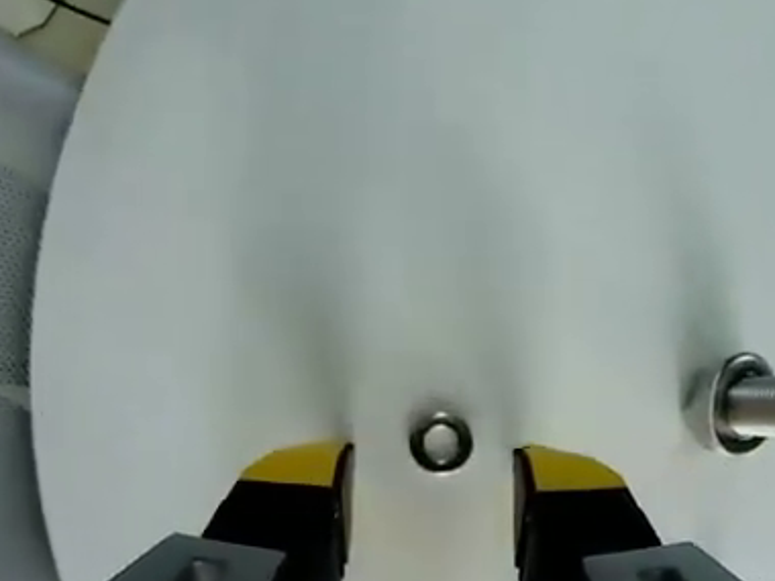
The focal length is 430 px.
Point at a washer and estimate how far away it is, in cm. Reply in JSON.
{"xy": [441, 441], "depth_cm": 12.4}
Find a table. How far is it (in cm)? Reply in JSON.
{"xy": [362, 72], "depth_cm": 16.0}
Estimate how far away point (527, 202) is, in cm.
14.5
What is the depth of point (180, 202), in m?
0.145
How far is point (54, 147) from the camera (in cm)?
15.8
